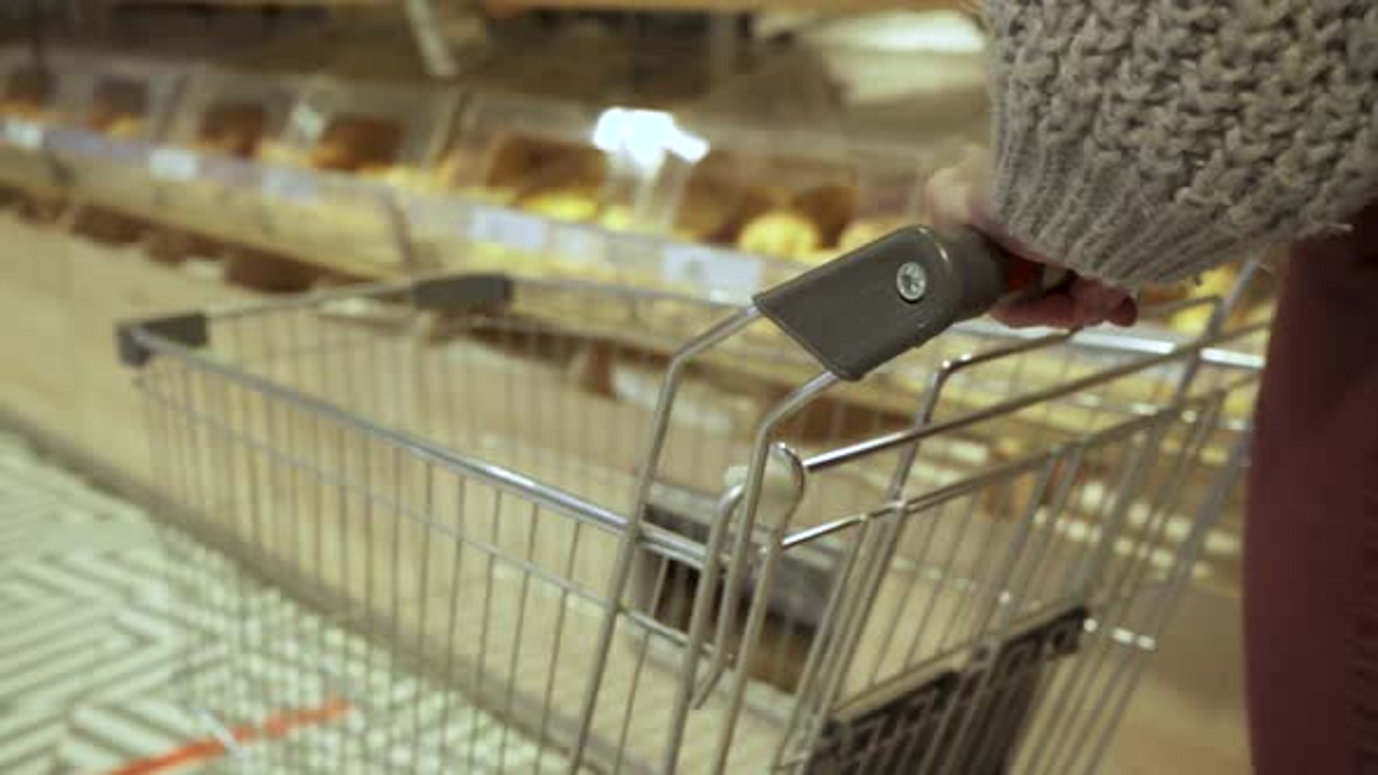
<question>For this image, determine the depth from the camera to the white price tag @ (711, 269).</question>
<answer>234.9 cm</answer>
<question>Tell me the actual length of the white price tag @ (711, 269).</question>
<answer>14.0 cm</answer>
